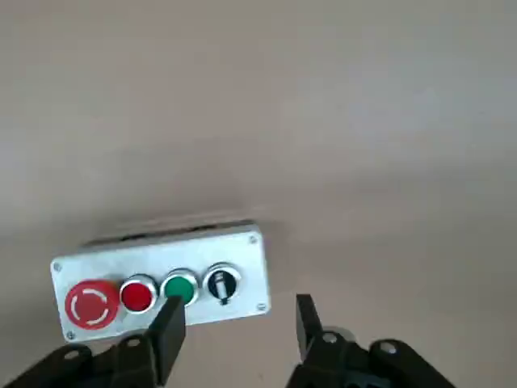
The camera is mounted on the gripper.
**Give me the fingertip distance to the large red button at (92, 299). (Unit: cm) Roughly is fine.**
14

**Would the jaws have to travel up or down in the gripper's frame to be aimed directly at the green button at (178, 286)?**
down

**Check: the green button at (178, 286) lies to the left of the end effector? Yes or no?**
Yes.

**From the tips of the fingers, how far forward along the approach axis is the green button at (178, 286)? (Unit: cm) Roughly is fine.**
9

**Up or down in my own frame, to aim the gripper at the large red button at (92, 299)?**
down

